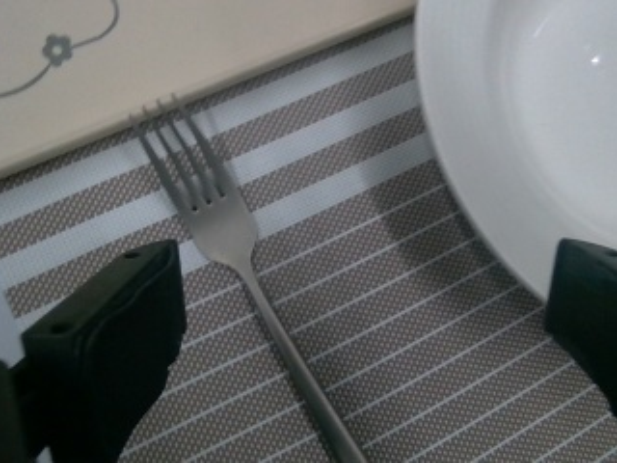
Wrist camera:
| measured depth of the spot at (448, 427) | 16.1 cm |
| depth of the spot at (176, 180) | 16.5 cm |
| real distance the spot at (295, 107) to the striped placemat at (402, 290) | 8.5 cm |
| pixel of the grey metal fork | (209, 207) |
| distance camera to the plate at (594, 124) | 17.0 cm |
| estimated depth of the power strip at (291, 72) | can't see any power strip |
